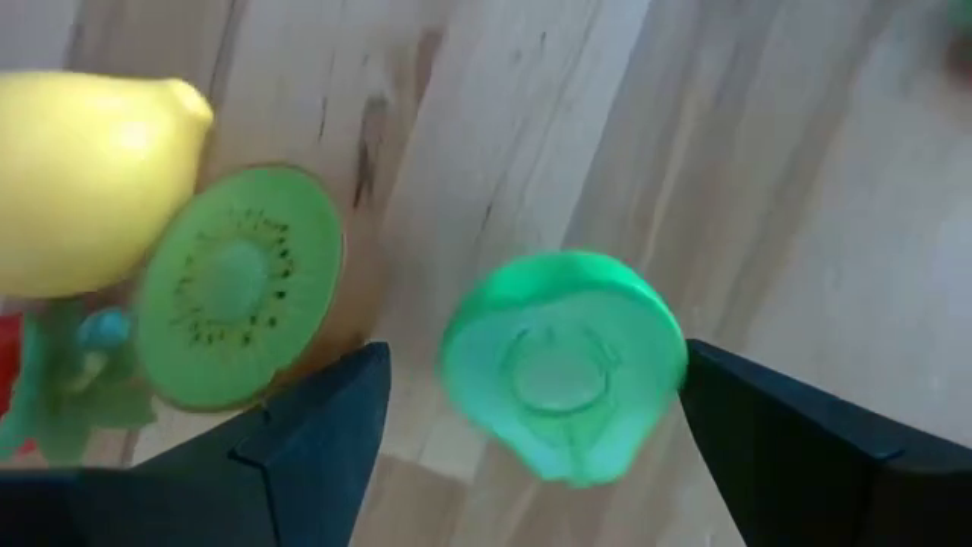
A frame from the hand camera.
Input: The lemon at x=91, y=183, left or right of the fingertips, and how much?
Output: Left by 0.083 meters.
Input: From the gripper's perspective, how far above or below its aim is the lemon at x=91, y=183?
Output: Up by 0.040 meters.
